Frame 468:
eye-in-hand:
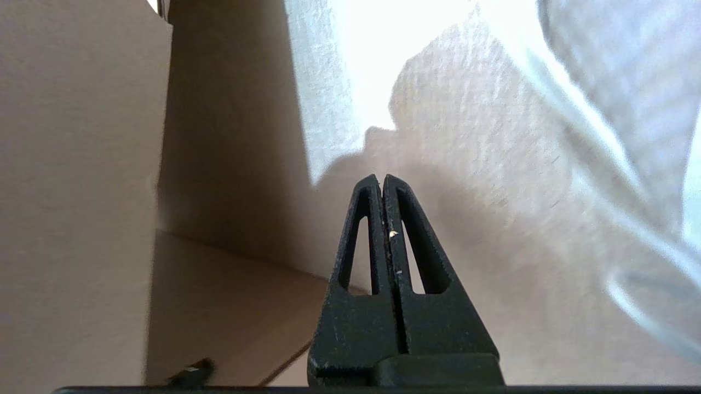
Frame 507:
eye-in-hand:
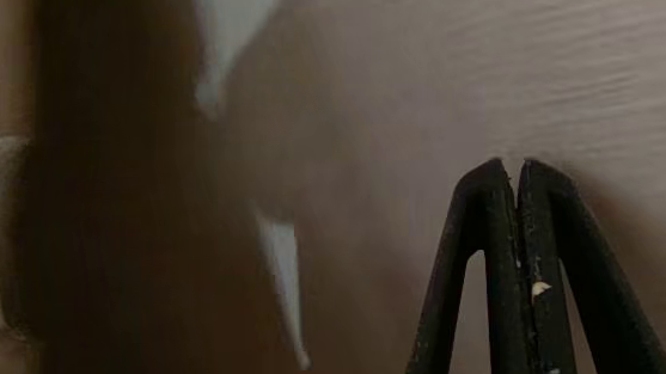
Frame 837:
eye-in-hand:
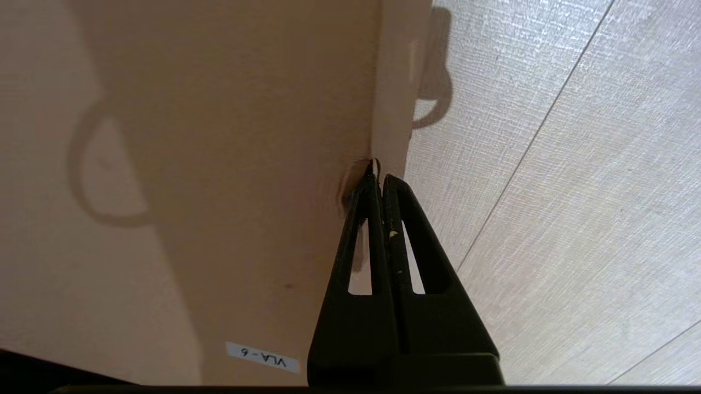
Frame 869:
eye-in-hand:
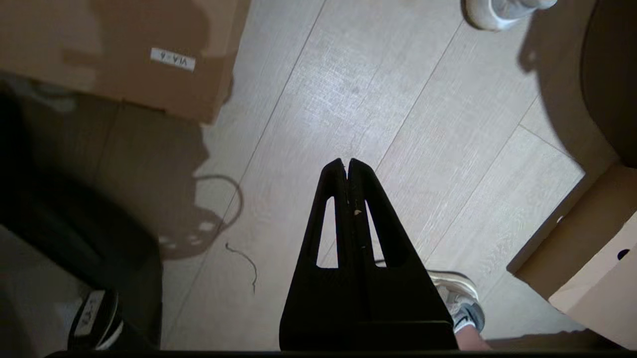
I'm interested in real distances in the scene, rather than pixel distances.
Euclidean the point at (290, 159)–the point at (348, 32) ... 20.1 cm
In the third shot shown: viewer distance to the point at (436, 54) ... 19.6 cm
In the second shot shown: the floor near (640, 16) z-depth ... 12.1 cm
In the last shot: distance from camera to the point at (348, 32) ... 44.7 cm
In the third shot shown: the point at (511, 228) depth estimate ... 25.9 cm
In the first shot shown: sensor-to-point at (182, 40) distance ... 23.9 cm
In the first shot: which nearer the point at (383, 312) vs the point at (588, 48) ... the point at (383, 312)
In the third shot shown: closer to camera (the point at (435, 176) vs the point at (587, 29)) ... the point at (587, 29)
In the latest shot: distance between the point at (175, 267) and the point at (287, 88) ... 35.3 cm
